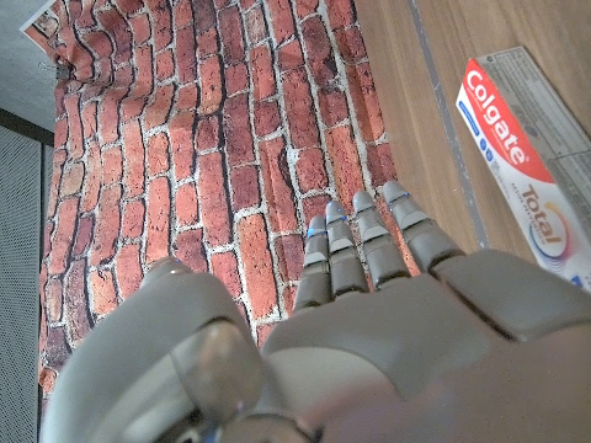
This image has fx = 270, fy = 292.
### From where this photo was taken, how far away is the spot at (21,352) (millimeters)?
1159 millimeters.

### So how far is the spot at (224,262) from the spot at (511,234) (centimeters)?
46.2 centimeters.

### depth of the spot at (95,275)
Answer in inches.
23.5 inches.

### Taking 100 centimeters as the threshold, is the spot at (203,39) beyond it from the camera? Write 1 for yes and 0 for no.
0

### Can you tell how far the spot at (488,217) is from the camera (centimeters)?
23.0 centimeters.

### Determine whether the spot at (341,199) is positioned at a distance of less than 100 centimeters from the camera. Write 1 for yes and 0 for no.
1

